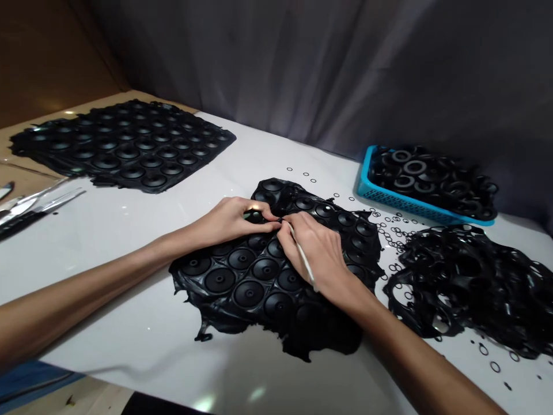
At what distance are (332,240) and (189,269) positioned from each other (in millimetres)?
194

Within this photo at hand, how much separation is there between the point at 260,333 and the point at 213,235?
16.1cm

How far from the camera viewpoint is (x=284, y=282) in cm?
24.8

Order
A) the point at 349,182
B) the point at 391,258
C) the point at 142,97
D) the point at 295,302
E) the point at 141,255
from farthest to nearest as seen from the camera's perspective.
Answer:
1. the point at 142,97
2. the point at 349,182
3. the point at 391,258
4. the point at 295,302
5. the point at 141,255

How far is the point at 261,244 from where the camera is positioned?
257mm

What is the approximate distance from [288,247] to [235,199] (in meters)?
0.11

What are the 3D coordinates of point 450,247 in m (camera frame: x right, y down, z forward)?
(0.308, 0.092, 0.303)

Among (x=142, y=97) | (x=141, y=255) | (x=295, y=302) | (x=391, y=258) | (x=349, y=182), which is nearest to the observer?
(x=141, y=255)

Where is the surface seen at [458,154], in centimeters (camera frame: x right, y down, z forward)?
(38.2, -14.8, 36.2)

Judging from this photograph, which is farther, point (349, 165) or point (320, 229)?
point (349, 165)

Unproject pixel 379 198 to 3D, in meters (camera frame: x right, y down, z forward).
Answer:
(0.221, -0.025, 0.373)

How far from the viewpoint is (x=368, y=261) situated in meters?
0.27

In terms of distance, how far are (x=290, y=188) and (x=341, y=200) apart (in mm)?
123

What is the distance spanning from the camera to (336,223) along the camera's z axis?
324 mm

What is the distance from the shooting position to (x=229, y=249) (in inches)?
10.44

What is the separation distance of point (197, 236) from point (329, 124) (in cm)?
42.1

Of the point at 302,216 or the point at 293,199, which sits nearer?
the point at 302,216

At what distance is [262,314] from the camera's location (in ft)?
0.73

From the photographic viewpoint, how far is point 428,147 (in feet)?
1.24

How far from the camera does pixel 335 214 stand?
34.0 cm

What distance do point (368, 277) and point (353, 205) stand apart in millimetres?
188

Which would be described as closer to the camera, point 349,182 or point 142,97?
point 349,182

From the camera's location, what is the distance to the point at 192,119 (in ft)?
1.45
